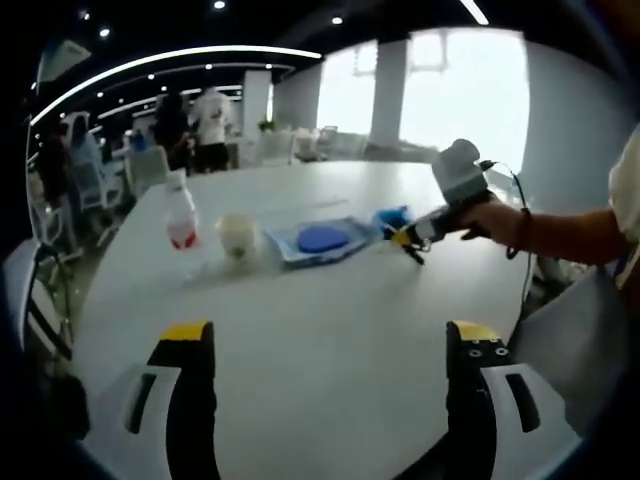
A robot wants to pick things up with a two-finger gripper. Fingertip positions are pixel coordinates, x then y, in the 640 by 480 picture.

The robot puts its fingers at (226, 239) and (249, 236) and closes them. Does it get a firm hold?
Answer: No

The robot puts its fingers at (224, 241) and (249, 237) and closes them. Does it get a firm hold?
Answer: No

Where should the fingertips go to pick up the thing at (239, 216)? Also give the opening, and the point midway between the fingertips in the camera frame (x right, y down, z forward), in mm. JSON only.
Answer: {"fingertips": [[213, 242], [262, 233]], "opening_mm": 84, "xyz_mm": [-148, 4, 324]}

